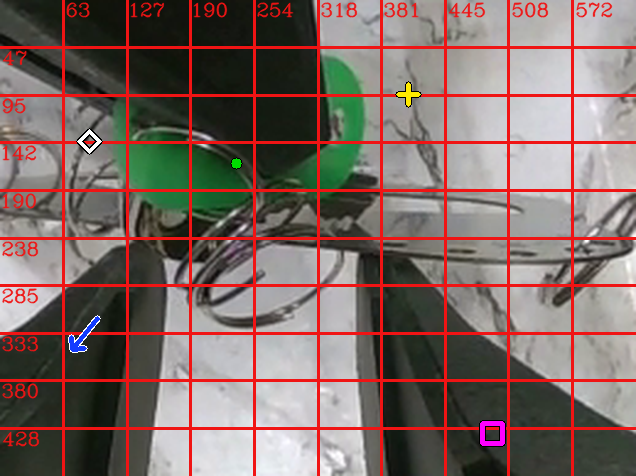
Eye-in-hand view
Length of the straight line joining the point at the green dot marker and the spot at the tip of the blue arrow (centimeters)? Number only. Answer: 3.6
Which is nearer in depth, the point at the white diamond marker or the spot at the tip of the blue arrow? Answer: spot at the tip of the blue arrow
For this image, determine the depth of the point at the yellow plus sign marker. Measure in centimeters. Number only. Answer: 23.7
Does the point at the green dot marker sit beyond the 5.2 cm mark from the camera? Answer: yes
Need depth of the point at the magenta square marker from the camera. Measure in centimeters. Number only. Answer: 8.0
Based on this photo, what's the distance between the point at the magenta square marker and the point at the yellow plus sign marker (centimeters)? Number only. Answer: 16.6
